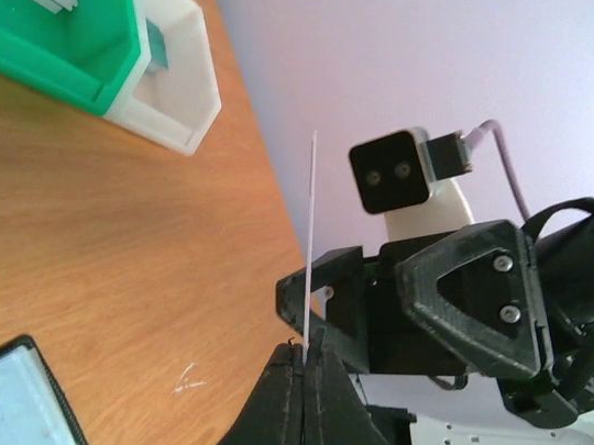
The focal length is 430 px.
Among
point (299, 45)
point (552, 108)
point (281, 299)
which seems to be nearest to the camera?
point (281, 299)

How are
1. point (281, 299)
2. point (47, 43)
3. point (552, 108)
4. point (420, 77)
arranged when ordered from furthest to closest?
point (420, 77)
point (552, 108)
point (47, 43)
point (281, 299)

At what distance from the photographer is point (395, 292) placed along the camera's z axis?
22.4 centimetres

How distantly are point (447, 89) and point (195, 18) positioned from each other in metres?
0.404

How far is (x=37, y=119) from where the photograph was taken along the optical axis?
349 mm

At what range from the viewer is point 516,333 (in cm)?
17.0

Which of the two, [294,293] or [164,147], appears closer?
[294,293]

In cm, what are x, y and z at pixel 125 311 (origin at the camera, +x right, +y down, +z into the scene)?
(-14.6, 7.6, 36.9)

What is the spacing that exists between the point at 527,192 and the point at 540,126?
101 mm

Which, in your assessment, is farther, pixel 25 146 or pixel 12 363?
pixel 25 146

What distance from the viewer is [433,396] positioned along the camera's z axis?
74.4 cm

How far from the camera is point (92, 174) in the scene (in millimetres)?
384

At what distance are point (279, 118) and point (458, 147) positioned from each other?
59.5 centimetres

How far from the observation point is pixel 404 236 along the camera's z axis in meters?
0.242

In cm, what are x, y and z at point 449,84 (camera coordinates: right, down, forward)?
(24.4, -22.2, 68.0)

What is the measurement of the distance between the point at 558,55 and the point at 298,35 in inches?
16.48

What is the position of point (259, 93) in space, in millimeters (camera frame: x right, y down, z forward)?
(-70, -240, 797)

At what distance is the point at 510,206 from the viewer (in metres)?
0.657

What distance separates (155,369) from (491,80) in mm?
617

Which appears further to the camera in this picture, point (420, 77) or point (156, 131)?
point (420, 77)

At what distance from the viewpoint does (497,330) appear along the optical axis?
174mm

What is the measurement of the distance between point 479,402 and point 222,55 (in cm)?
72.1

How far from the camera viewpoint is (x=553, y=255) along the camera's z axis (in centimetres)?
24.7
